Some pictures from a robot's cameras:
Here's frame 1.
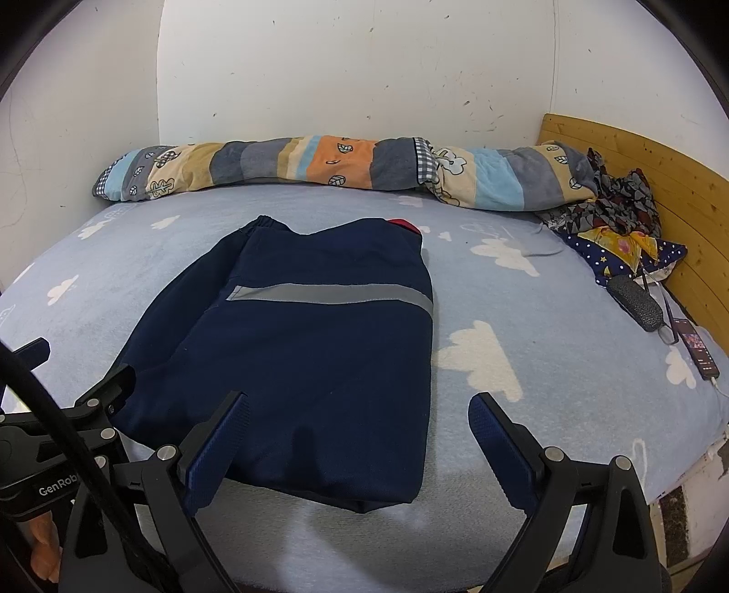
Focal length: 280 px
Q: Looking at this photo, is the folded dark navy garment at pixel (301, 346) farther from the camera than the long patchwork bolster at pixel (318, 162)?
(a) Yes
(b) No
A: (b) No
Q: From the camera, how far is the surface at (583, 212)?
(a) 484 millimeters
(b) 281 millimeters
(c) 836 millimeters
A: (a) 484 millimeters
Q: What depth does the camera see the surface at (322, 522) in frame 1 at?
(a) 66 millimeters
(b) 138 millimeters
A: (b) 138 millimeters
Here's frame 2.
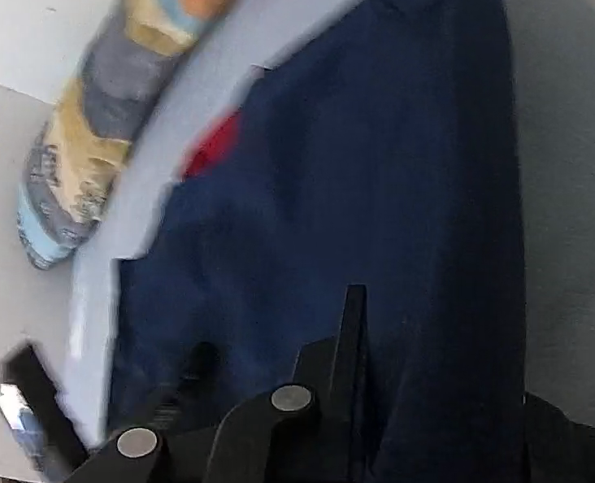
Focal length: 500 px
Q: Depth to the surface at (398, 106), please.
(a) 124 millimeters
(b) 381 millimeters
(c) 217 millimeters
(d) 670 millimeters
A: (c) 217 millimeters
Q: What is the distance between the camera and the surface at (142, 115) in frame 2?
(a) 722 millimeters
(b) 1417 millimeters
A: (a) 722 millimeters
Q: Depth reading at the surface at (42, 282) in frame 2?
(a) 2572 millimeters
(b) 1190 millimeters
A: (b) 1190 millimeters
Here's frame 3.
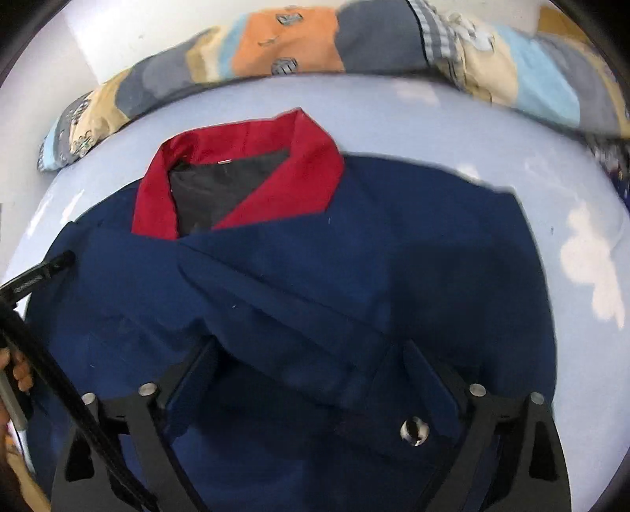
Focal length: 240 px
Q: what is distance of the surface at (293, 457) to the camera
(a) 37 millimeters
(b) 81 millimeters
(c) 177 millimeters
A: (b) 81 millimeters
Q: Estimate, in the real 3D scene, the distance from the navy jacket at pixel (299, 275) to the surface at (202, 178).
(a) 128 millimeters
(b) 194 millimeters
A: (a) 128 millimeters
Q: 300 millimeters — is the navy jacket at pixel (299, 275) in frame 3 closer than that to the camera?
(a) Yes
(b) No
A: (a) Yes
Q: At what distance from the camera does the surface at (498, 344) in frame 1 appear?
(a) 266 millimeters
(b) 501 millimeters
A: (a) 266 millimeters
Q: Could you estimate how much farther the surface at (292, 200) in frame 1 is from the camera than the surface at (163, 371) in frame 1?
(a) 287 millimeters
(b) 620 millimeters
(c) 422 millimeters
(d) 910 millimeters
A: (c) 422 millimeters
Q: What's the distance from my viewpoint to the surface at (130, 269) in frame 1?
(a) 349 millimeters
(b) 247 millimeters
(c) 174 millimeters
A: (a) 349 millimeters
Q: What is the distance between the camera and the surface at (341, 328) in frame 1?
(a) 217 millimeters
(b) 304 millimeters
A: (a) 217 millimeters
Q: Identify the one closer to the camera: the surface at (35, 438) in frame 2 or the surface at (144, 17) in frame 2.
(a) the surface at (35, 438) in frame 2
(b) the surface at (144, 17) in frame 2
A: (a) the surface at (35, 438) in frame 2
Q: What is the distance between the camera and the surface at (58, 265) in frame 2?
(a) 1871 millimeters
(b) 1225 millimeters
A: (b) 1225 millimeters
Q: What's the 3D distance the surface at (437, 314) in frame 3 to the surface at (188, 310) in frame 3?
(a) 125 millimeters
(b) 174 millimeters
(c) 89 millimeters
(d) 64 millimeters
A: (a) 125 millimeters
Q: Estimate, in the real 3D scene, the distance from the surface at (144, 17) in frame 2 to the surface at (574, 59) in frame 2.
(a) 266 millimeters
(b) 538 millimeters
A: (b) 538 millimeters
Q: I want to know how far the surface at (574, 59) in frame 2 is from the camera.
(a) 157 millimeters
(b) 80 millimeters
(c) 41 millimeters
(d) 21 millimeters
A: (a) 157 millimeters
